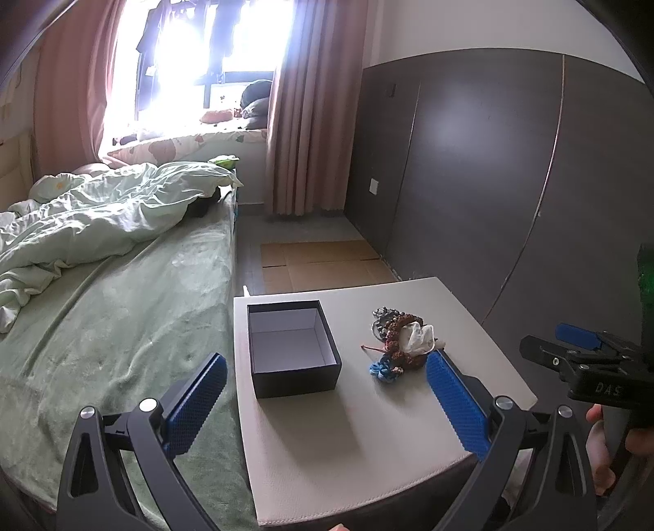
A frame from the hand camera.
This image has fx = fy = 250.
Calculate the distance from the point at (212, 398) to the black box @ (292, 347). [cm] Leave out the unit.
=> 27.0
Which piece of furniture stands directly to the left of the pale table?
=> The bed is directly to the left of the pale table.
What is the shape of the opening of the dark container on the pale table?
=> Rectangular
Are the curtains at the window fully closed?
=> No, the curtains are drawn apart.
